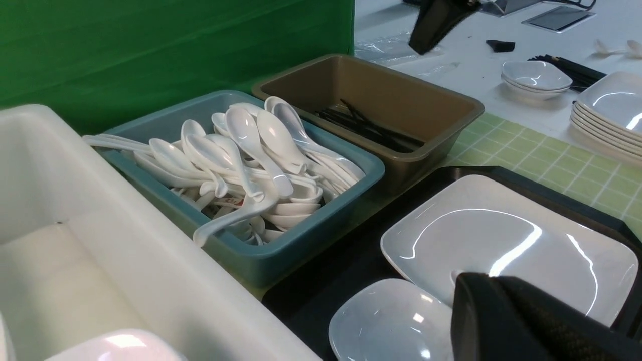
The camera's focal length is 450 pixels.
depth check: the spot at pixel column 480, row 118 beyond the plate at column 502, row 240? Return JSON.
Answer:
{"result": true}
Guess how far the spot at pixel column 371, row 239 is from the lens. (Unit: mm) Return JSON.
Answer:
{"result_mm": 569}
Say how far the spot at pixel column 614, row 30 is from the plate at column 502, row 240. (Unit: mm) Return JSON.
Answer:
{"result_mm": 1102}
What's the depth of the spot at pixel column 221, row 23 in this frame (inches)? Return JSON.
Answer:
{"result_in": 26.5}
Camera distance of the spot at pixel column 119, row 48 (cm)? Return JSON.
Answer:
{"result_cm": 58.3}
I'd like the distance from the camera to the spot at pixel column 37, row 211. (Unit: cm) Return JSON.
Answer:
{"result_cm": 54.7}
